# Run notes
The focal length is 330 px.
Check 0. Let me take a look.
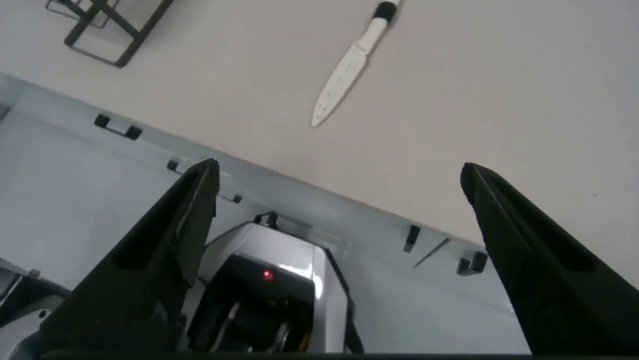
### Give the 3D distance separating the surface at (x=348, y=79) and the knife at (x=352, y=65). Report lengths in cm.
1.9 centimeters

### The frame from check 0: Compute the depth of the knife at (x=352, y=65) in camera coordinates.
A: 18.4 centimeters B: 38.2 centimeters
B

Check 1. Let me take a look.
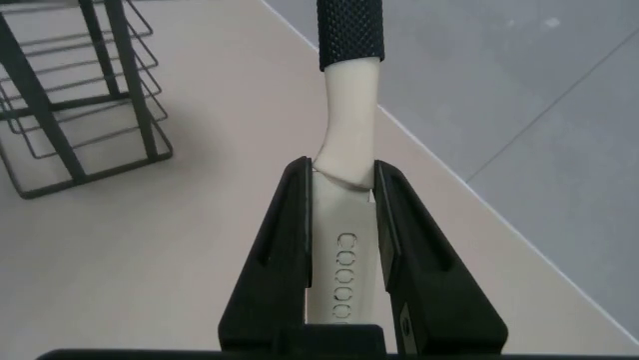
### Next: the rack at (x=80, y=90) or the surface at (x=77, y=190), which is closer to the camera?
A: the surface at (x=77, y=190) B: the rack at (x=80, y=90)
A

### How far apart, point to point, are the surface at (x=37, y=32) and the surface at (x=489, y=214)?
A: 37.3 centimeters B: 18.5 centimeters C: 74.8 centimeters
C

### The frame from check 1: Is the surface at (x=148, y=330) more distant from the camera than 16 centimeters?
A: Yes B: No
A

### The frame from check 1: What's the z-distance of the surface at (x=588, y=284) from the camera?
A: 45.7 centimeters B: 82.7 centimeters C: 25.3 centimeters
A

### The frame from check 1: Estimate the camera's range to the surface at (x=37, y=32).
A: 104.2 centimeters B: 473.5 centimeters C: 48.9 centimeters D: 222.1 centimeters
C

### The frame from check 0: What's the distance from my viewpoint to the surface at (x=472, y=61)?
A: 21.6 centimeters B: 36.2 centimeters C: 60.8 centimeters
B

